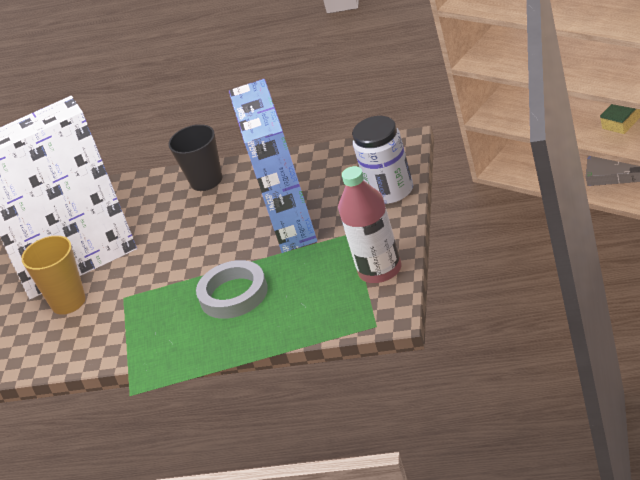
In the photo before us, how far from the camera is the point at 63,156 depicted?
2.655 meters

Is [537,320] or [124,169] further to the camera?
[124,169]

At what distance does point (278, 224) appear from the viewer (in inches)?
104.74

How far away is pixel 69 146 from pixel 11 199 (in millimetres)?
123

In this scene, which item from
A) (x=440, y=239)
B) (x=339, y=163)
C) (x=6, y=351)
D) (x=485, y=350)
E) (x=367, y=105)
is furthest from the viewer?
(x=367, y=105)

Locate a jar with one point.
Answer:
(382, 157)

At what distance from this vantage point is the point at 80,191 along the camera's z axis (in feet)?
8.856

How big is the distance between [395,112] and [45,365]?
67.39 inches

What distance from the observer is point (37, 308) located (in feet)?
8.988

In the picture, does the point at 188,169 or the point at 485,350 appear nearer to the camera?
the point at 188,169

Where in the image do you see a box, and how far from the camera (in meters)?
(58,191), 2.683 meters

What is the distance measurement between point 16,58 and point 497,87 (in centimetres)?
160.1

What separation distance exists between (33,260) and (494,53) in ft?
4.407

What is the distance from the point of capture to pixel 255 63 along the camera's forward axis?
4477mm

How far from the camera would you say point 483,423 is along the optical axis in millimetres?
3262

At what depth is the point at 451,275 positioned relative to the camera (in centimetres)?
362.2

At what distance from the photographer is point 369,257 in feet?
8.364

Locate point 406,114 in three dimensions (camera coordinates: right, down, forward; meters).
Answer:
(0.209, -0.303, 4.126)

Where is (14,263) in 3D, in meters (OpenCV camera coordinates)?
(-0.485, 0.037, 2.716)
